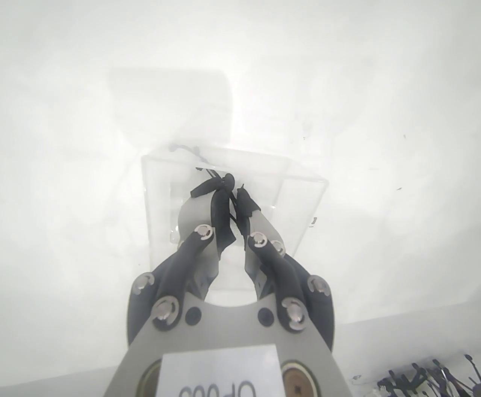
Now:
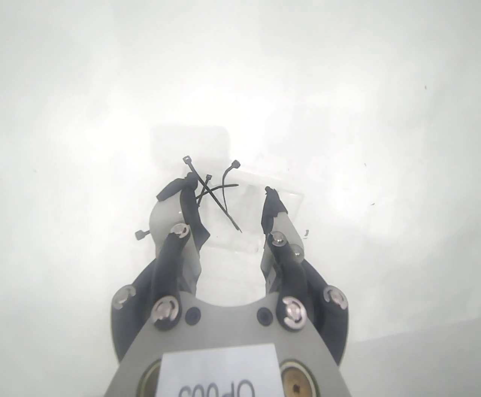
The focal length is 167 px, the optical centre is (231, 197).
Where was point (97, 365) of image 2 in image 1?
[74, 349]
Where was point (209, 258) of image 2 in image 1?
hidden
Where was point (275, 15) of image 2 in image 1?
out of view
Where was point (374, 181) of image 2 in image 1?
[409, 159]
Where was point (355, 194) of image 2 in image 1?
[382, 176]
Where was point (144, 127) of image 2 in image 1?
[84, 53]
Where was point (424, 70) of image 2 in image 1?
out of view
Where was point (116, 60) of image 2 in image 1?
out of view
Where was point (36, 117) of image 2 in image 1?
out of view
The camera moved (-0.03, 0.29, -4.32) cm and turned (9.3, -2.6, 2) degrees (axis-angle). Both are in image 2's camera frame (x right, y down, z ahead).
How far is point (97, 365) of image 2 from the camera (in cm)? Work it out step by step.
In image 1: (74, 349)
Lens distortion: small
Corrected for the turn = (74, 349) rotated by (-9.3, 2.6, -2) degrees = (67, 405)
Shift in y = 405 − 365 = 40 px
Pixels from centre = 405 − 197 = 208 px
Depth = (focal length × move down − pixels from centre × move ahead) / shift = (167 × 0.29 − 208 × (-4.32)) / 40 = (48.43 − (-898.56)) / 40 = 946.99 / 40 = 23.7 cm
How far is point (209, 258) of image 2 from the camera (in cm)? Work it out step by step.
In image 1: hidden, so can't triangulate
Depth ≈ 19.2 cm
